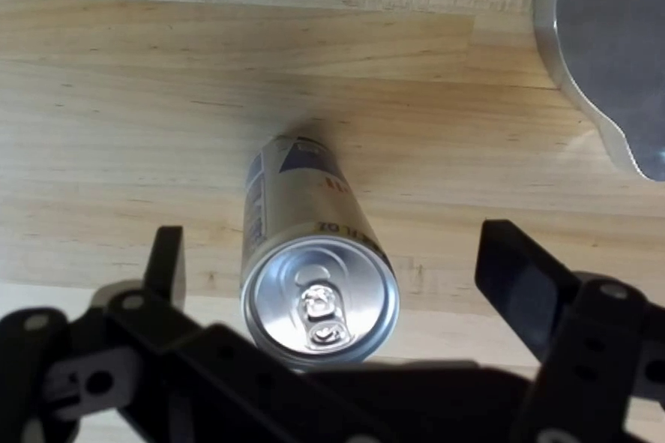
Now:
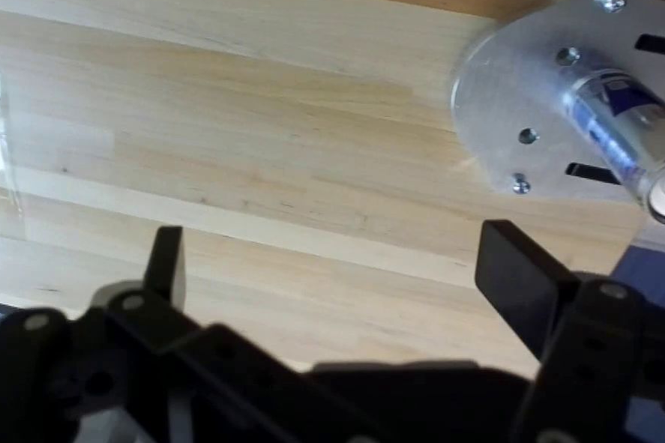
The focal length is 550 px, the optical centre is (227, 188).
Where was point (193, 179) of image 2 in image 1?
[116, 246]
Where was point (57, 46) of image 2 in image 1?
out of view
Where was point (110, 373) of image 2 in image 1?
on the gripper
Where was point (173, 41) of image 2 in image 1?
out of view
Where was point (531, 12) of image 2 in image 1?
out of view
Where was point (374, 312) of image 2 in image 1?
hidden
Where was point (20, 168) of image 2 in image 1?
out of view
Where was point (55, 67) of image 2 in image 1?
out of view
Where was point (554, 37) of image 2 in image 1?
out of view
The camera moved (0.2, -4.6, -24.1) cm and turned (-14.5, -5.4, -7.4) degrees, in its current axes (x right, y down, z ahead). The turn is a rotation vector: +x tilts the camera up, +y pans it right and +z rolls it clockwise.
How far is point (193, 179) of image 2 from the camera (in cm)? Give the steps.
In image 1: (116, 246)
Lens distortion: small
Corrected for the turn = (116, 246) rotated by (14.5, 5.4, 7.4) degrees = (171, 95)
Disparity in y = 95 - 179 = -84 px
Pixels from centre = 95 - 188 = -93 px
Depth = (focal length · move down - pixels from centre · move ahead) / disparity = (550 · (-4.6) - (-93) · (-24.1)) / (-84) = (-2530 - 2241.3) / (-84) = -4771.3 / (-84) = 56.8 cm
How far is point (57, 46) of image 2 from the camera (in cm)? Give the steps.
In image 1: out of view, so can't triangulate
Estimated depth ≈ 52.4 cm
